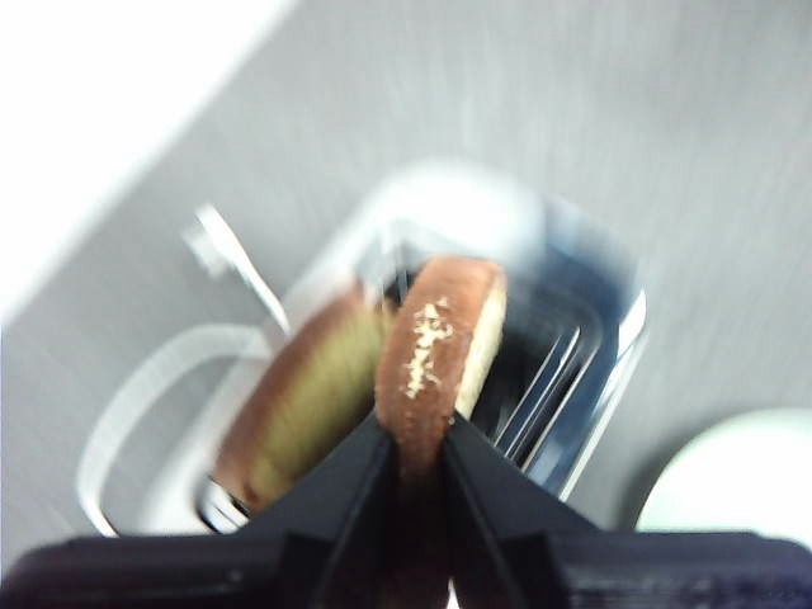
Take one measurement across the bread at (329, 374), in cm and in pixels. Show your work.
True span ~ 12.0 cm
Opposite edges: (232, 494), (387, 304)
Apparent span = sqrt((387 - 232)**2 + (494 - 304)**2) = 245 px
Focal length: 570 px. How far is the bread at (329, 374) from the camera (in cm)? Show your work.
Distance = focal length * true span / apparent span = 570 * 12.0 / 245 = 27.9 cm
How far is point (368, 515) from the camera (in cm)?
9.5
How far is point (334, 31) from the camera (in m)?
0.685
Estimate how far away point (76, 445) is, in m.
0.522
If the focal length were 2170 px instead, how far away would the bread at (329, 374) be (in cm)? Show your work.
Distance = focal length * true span / apparent span = 2170 * 12.0 / 245 = 106.3 cm
